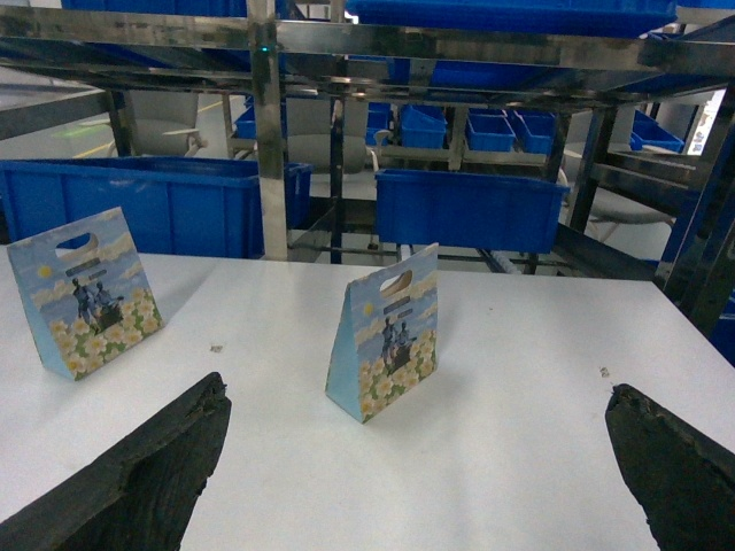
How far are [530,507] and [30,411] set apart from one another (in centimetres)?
47.8

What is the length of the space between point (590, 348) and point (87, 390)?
58.8cm

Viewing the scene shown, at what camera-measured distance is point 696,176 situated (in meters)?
0.727

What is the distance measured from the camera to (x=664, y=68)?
60.6 centimetres

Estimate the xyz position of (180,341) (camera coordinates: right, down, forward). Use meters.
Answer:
(-0.238, 0.066, 0.561)

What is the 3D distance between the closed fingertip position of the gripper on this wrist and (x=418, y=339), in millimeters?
393

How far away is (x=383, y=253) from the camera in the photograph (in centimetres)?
123.3

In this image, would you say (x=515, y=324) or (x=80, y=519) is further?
(x=515, y=324)

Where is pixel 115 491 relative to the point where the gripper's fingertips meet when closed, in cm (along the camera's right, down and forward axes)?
(-4.6, 0.6, -3.5)

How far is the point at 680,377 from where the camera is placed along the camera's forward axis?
552 millimetres

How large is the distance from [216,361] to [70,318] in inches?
6.08

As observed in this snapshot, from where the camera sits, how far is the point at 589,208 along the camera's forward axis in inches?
50.34

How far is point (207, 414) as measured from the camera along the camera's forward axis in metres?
0.088

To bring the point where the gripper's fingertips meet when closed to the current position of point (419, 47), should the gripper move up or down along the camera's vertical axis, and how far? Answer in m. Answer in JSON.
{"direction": "up", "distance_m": 0.333}

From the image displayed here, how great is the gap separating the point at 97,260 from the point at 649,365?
0.655 meters

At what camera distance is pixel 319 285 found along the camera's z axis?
70.7 centimetres

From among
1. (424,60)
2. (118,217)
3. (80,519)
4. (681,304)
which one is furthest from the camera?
(681,304)

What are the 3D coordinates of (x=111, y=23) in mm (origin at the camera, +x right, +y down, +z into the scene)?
(-357, -356, 619)

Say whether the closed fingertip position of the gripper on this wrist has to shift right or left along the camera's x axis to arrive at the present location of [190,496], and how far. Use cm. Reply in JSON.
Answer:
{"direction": "left", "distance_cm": 4.3}

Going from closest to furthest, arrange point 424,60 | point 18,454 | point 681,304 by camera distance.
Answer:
point 18,454, point 424,60, point 681,304

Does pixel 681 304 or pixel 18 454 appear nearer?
pixel 18 454

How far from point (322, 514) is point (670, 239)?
0.714 metres

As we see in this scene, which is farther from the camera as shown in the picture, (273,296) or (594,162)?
(594,162)

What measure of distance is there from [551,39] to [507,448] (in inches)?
19.68

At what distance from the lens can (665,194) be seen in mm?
938

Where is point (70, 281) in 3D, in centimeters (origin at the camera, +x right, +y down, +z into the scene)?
(-31.9, -0.6, 47.9)

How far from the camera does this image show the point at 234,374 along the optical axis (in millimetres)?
515
